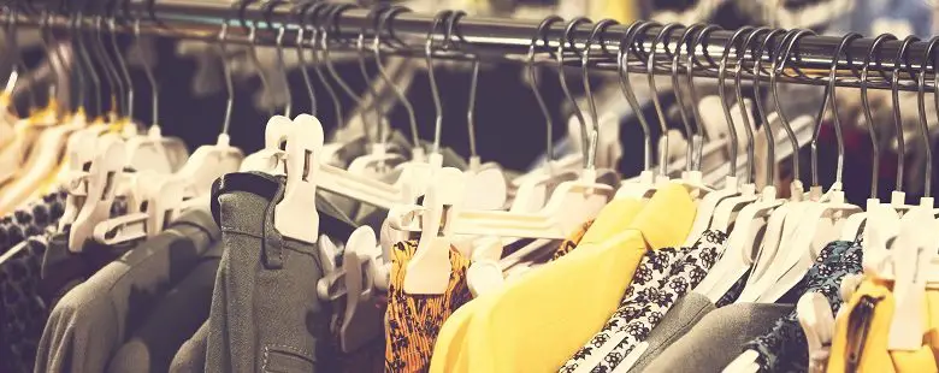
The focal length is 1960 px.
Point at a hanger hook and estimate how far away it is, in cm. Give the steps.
Location: (868, 111)
Opposite edges: (872, 199), (875, 37)
Apparent span = √((875 − 872)² + (199 − 37)²) = 162 px
Physical span ≈ 10.5 cm
Distance from the camera = focal length × physical span / apparent span = 1960 × 10.5 / 162 = 127.0 cm
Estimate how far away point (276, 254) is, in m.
1.24
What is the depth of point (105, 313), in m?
1.31
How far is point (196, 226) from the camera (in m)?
1.40
